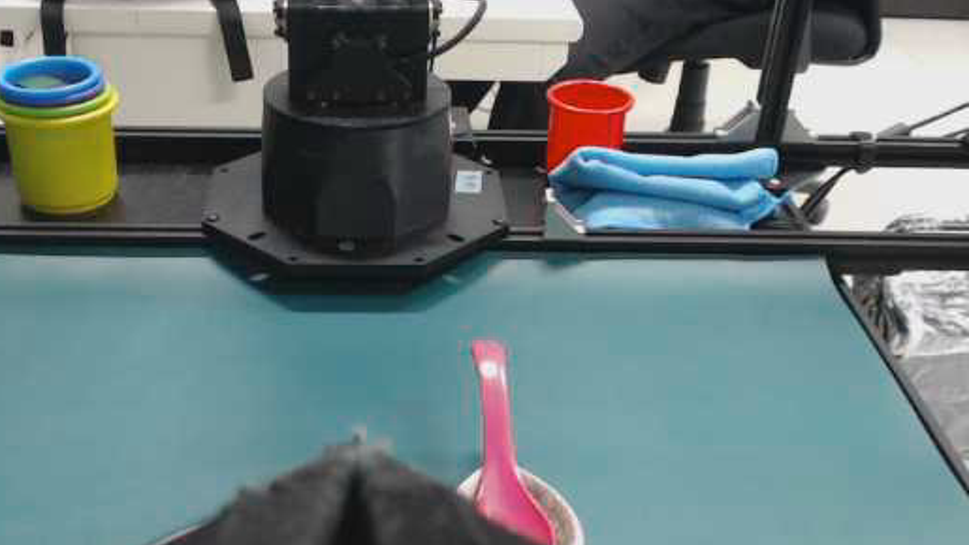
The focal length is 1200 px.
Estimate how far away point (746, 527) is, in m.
0.581
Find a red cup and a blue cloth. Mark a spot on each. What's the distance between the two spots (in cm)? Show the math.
Red cup: at (587, 119), depth ≈ 89.0 cm
Blue cloth: at (668, 188), depth ≈ 86.7 cm
Offset in the image plane ≈ 7.8 cm
Depth offset = 89.0 - 86.7 = 2.3 cm
Distance = √(offset in the image plane² + depth offset²) = √(7.8² + 2.3²) = 8.1 cm
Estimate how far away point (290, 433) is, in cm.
63.6
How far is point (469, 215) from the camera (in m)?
0.826
